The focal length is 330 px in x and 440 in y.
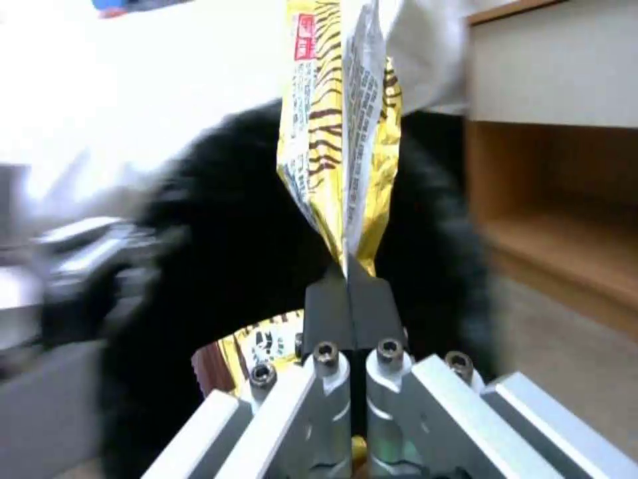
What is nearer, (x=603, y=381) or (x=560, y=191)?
(x=603, y=381)

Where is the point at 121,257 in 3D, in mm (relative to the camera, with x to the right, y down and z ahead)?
(-137, 10, 227)

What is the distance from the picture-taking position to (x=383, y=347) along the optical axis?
92 mm

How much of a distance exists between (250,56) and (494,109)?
49.4 centimetres

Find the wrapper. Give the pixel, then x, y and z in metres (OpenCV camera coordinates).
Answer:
(341, 132), at (0.009, -0.032, 0.133)

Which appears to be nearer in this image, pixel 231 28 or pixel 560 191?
pixel 231 28

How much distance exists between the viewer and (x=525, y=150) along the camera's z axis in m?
0.80

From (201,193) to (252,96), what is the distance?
1.077 ft

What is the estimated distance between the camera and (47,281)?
7.76 inches

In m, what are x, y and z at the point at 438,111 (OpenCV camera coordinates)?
(0.275, -0.215, 0.748)

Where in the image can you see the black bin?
[232, 232]

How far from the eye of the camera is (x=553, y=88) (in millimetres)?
555

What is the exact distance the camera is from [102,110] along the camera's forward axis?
47.8 cm

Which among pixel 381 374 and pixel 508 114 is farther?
pixel 508 114

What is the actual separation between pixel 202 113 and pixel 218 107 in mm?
28

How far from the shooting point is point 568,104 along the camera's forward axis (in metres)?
0.54

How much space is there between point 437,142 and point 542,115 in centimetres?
25.0

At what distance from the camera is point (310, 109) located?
0.14 metres

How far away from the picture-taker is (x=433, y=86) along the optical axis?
671 mm
